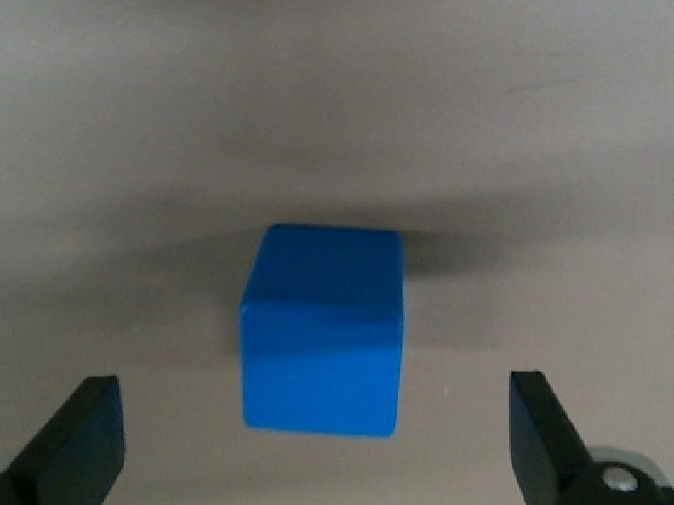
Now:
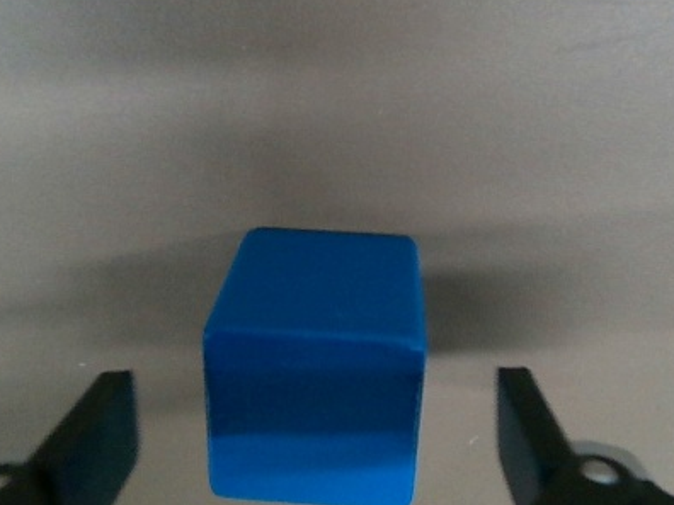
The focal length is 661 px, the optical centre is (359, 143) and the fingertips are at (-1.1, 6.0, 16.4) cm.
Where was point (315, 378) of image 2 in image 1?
[322, 341]
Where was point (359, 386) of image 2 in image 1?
[355, 347]
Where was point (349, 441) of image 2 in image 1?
[348, 387]
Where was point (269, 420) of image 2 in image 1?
[289, 371]
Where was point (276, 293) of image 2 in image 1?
[293, 276]
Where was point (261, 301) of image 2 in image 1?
[282, 283]
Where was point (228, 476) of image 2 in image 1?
[258, 412]
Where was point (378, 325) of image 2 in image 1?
[370, 301]
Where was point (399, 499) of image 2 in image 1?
[385, 427]
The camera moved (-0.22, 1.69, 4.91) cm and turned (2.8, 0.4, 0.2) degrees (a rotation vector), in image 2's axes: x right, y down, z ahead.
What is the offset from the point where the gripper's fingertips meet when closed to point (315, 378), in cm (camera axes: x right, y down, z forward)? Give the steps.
Same point in image 1: (322, 341)
Lens distortion: small
Without the rotation = (322, 341) rotated by (-2.8, -0.4, -0.2) degrees = (317, 377)
Disparity in x = 317 - 315 = 2 px, too small to triangulate
Depth by eye ~ 14.9 cm
Right of the camera = (x - centre x) * depth / focal length = (315 - 359) * 14.9 / 661 = -1.0 cm
Down from the camera = (y - centre y) * depth / focal length = (378 - 143) * 14.9 / 661 = 5.3 cm
From the fingertips = (right, down, depth) - fingertips = (-1.0, 5.3, 14.9) - (-1.1, 6.0, 16.4) = (0.1, -0.7, -1.5) cm
Between the fingers? yes
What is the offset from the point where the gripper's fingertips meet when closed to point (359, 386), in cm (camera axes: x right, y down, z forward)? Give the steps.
Same point in image 1: (355, 347)
Lens distortion: small
Without the rotation = (355, 347) rotated by (-2.8, -0.4, -0.2) degrees = (351, 383)
Disparity in x = 351 - 359 = -8 px, too small to triangulate
Depth by eye ~ 14.9 cm
Right of the camera = (x - centre x) * depth / focal length = (359 - 359) * 14.9 / 661 = 0.0 cm
Down from the camera = (y - centre y) * depth / focal length = (386 - 143) * 14.9 / 661 = 5.5 cm
From the fingertips = (right, down, depth) - fingertips = (0.0, 5.5, 14.9) - (-1.1, 6.0, 16.4) = (1.1, -0.5, -1.5) cm
Between the fingers? yes
